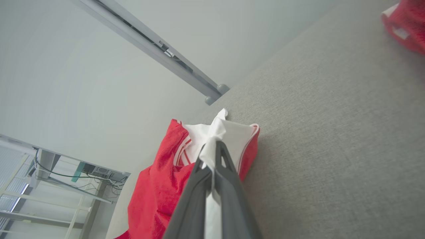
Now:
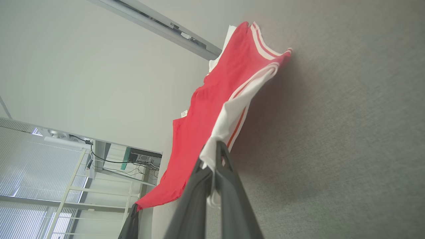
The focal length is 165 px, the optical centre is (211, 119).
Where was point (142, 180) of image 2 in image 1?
[95, 195]
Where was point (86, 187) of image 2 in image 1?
[25, 194]
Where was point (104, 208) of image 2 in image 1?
[43, 221]
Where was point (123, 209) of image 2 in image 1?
[67, 224]
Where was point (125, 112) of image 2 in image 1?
[86, 123]
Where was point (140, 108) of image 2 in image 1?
[107, 122]
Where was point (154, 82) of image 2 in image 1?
[129, 98]
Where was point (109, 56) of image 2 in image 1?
[75, 59]
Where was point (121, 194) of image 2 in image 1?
[67, 206]
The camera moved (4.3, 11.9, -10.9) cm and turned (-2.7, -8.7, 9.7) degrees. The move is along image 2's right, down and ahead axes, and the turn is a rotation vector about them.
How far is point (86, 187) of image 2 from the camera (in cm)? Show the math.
Match in image 1: (25, 194)
Lens distortion: too large to triangulate
Depth ≈ 183.0 cm
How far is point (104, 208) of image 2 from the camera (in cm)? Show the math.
Match in image 1: (43, 221)
Lens distortion: too large to triangulate
Depth ≈ 186.2 cm
